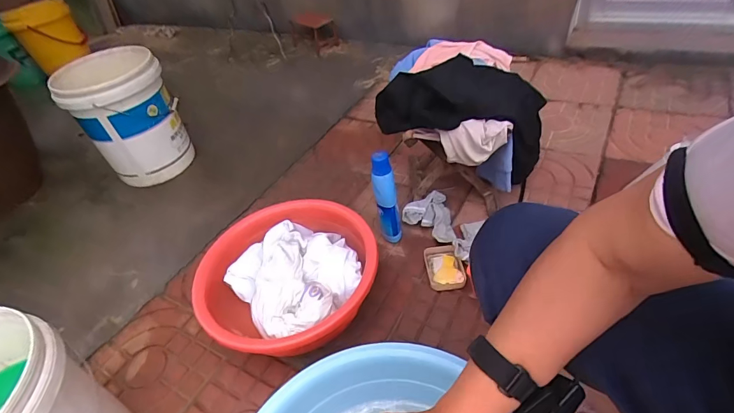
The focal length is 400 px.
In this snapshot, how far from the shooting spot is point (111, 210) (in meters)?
1.257

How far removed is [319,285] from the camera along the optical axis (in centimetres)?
81.4

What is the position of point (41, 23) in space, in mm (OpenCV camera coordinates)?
(-1543, -864, 1895)

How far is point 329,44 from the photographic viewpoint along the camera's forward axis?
2044 mm

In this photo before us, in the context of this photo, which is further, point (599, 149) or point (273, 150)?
point (273, 150)

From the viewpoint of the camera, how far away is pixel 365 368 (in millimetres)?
631

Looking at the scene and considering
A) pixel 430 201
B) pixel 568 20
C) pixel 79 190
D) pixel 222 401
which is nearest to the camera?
pixel 222 401

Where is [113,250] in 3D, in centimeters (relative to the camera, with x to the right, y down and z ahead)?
(-71.9, 12.6, 113.7)

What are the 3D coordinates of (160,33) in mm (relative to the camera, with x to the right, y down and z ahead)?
(-1222, -1025, 2373)

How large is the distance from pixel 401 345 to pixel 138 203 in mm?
1009

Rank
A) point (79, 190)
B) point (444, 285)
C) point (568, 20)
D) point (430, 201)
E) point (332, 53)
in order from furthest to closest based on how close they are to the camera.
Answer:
1. point (332, 53)
2. point (568, 20)
3. point (79, 190)
4. point (430, 201)
5. point (444, 285)

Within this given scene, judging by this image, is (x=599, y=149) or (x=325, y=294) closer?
(x=325, y=294)

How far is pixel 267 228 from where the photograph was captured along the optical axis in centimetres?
95.9

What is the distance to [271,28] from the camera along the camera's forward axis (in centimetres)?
202.7

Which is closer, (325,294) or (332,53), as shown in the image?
(325,294)

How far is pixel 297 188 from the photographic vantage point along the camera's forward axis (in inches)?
48.56

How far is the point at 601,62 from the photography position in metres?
1.499

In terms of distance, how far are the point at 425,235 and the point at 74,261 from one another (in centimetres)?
97.7

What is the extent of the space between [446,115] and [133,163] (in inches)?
38.65

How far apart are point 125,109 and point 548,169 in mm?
1202

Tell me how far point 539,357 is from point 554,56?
1517 millimetres

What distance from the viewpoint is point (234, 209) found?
1250mm

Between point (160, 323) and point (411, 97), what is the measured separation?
77.5cm
